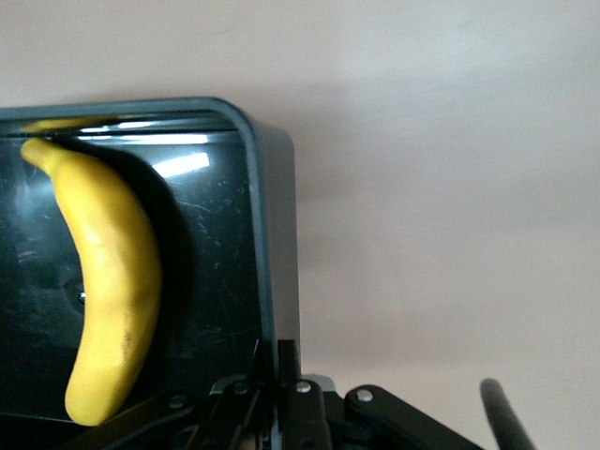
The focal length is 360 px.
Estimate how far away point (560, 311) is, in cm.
32.0
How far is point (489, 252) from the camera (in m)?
0.307
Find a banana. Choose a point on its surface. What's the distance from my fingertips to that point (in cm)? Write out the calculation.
Where the fingertips would meet: pixel (278, 358), depth ~ 16.4 cm
Banana: pixel (108, 281), depth ~ 18.1 cm
Forward = object depth - fingertip depth = 18.1 - 16.4 = 1.7 cm
Right of the fingertips ~ -8.7 cm
Down from the fingertips ~ -3.2 cm
Distance = sqrt(forward**2 + right**2 + down**2) = sqrt(1.7**2 + (-8.7)**2 + (-3.2)**2) = 9.4 cm
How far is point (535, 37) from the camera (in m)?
0.253
